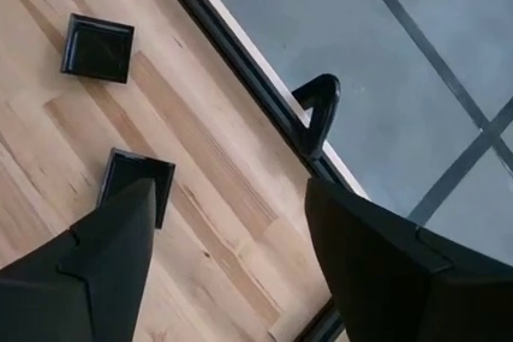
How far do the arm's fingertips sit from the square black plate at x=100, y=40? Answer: The square black plate at x=100, y=40 is 12.3 inches away.
